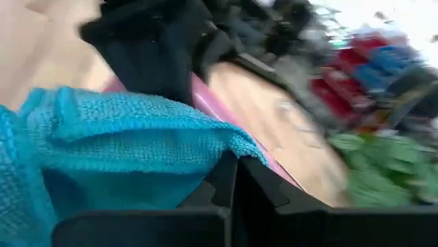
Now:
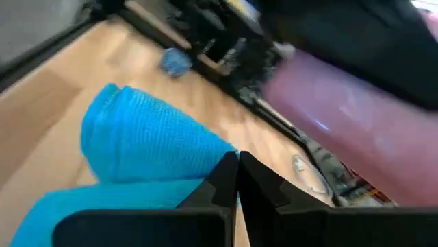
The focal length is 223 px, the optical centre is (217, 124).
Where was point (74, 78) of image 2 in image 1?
out of view
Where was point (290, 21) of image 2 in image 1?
moved
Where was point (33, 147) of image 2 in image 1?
out of view
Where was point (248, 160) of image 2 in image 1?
on the gripper
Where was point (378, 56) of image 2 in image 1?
moved
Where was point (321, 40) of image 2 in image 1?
moved
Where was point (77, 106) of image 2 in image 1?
out of view
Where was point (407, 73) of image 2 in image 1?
moved
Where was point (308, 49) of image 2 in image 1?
moved
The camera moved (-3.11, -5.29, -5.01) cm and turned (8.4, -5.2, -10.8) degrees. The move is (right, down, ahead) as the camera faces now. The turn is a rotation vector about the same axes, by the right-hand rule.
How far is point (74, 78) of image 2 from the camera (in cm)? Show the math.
In image 1: out of view, so can't triangulate
Depth ≈ 30.7 cm
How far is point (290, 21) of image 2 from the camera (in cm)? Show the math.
In image 1: it moved, so can't triangulate
Depth ≈ 10.9 cm
